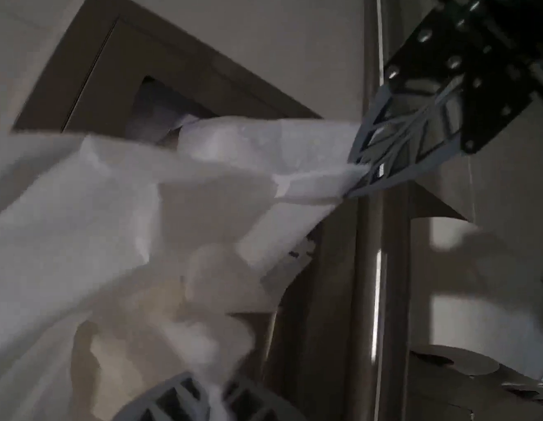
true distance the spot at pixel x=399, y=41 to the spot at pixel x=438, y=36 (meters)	0.263
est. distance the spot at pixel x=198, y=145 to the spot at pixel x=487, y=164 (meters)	0.489
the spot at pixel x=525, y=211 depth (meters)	0.640
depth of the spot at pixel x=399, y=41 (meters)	0.395
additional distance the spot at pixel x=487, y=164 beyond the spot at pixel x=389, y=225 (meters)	0.315
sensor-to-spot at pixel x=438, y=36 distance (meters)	0.156
